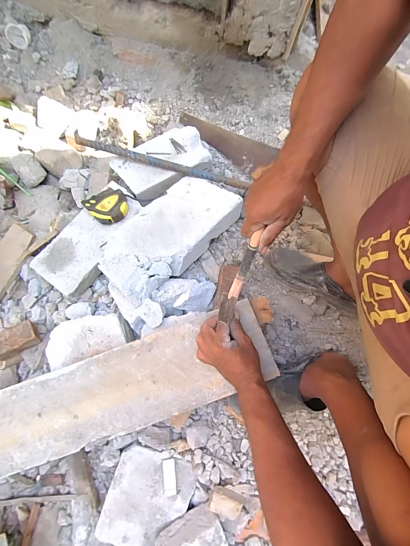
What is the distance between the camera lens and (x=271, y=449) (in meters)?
0.321

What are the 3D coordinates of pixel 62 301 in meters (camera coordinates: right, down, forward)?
(-0.435, 0.086, 0.743)

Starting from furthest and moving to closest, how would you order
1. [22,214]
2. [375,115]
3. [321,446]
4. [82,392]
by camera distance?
[22,214]
[321,446]
[82,392]
[375,115]

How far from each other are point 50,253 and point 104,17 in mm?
971

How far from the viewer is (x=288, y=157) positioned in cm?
37.7

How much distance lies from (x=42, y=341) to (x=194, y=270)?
0.486 metres

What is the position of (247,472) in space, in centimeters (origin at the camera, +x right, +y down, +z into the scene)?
(9.8, 46.8, 57.0)

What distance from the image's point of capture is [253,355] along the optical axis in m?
0.442

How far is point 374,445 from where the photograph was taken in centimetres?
32.4

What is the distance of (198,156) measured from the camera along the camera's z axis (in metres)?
0.743

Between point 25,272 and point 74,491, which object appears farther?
point 25,272

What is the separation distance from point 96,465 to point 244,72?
1.328 meters

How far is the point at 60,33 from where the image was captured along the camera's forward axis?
0.984 meters

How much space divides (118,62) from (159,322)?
42.74 inches

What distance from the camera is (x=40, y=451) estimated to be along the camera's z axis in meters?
0.502

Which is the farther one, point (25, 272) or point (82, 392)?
point (25, 272)

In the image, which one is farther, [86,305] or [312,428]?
[86,305]

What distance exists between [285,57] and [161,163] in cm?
59.2

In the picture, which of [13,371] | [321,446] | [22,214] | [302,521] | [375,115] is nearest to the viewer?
[302,521]

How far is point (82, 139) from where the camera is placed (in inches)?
27.84

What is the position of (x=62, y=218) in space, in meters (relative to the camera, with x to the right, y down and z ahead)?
(-0.422, -0.162, 0.723)

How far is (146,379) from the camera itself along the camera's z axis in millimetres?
508

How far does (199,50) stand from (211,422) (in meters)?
1.260
